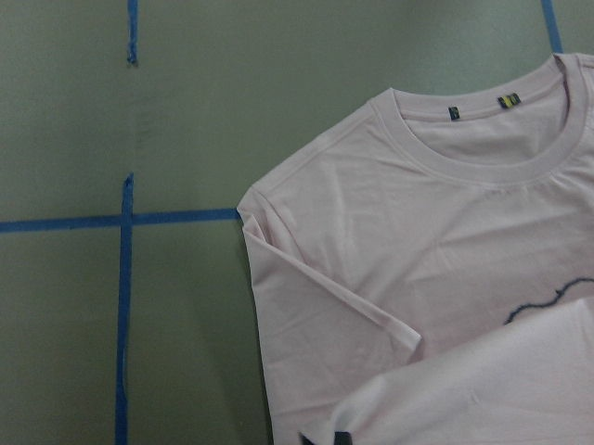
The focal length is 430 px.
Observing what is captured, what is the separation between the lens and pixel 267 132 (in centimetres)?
38.9

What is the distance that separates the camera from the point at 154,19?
1.366 ft

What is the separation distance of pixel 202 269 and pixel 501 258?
25.0cm

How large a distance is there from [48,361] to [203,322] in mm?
131

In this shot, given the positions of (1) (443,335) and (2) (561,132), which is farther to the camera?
(2) (561,132)

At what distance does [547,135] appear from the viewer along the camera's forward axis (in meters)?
0.381

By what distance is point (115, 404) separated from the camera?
1.130ft

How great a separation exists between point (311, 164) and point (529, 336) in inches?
8.35

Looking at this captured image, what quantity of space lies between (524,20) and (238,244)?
34.0 cm

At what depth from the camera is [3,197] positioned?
38.4 cm

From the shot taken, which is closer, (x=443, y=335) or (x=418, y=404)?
(x=418, y=404)

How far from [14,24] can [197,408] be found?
1.325 ft

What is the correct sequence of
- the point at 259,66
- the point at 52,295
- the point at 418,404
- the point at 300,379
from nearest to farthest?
the point at 418,404, the point at 300,379, the point at 52,295, the point at 259,66

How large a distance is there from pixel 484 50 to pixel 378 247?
0.212m

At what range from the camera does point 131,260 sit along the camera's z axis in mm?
368

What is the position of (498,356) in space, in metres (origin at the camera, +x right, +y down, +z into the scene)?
(0.129, 0.085, 0.277)

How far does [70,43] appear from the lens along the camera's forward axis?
41.4cm

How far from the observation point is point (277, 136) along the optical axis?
388mm

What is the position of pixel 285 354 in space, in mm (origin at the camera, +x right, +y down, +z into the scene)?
(-10, 104, 346)

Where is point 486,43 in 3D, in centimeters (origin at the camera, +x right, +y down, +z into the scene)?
(17.6, -17.0, 40.1)

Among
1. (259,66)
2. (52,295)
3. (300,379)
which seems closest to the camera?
(300,379)

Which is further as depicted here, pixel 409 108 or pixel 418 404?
pixel 409 108

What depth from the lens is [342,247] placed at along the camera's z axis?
36.3 cm
